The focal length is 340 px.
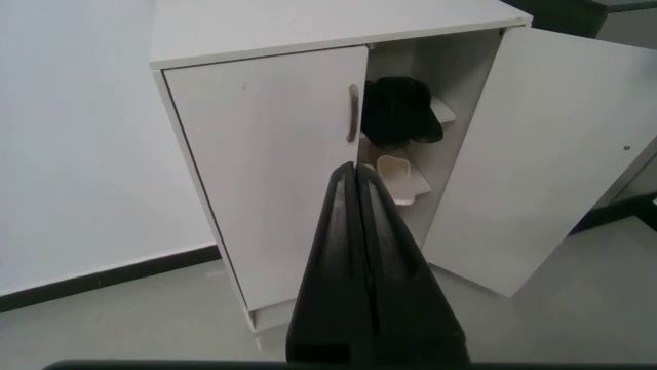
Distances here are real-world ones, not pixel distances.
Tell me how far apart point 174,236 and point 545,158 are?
90.4 cm

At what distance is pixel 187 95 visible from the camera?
0.379 meters

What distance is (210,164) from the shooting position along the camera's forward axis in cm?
45.8

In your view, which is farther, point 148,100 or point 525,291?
point 525,291

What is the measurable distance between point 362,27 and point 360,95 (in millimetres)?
84

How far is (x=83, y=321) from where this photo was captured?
922 millimetres

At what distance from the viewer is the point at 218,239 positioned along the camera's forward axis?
57.2 centimetres

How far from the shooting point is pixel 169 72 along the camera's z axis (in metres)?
0.356

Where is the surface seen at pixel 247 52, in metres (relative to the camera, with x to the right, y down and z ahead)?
(-0.087, -0.149, 0.369)

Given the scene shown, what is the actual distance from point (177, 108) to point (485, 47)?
1.569 ft

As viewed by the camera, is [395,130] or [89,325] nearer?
[395,130]

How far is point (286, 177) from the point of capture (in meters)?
0.522

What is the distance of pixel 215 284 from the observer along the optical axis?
100.5cm

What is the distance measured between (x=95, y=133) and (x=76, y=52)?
0.160 m

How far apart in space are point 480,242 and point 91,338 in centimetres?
102.2

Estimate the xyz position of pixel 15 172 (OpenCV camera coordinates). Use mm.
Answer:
(-631, -36, 681)

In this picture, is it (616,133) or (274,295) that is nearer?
(616,133)

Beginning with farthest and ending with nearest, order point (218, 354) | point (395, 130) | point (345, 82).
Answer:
1. point (218, 354)
2. point (395, 130)
3. point (345, 82)

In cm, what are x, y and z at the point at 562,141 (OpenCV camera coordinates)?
(38.3, -7.9, 55.1)

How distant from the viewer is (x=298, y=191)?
555 mm

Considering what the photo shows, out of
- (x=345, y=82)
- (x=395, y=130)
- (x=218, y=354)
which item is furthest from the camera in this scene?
(x=218, y=354)

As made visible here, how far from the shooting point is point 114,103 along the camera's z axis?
0.644 meters

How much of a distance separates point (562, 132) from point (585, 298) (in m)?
0.767
